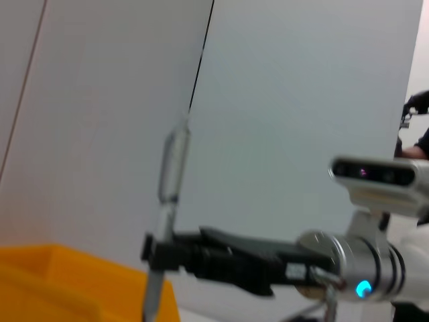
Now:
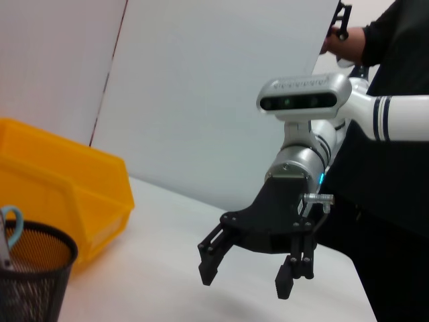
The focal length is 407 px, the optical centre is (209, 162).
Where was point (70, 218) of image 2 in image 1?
out of view
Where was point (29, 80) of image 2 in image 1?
[80, 205]
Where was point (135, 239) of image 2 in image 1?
out of view
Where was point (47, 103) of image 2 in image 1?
[101, 230]
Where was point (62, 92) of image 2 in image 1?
[116, 219]
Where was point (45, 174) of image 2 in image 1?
[70, 297]
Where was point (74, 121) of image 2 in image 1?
[130, 251]
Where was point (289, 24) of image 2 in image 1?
[352, 131]
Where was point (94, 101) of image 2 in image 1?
[153, 230]
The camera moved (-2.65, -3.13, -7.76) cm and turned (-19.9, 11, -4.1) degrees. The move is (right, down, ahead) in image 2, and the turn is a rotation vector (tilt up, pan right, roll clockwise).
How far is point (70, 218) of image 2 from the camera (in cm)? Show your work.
Same point in image 1: out of view, so can't triangulate
Estimated depth ~ 44.5 cm
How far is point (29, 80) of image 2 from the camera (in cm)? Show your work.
Same point in image 1: (80, 205)
Lens distortion: small
Without the rotation = (80, 205) rotated by (19.9, -11, 4.1) degrees = (-17, 45)
Shift in x = -17 - 29 = -46 px
Pixels from centre = -17 - 209 = -226 px
Depth = (focal length * move right - pixels from centre * move ahead) / shift = (407 * (-2.65) - (-226) * (-7.76)) / (-46) = (-1078.55 - 1753.76) / (-46) = -2832.31 / (-46) = 61.6 cm
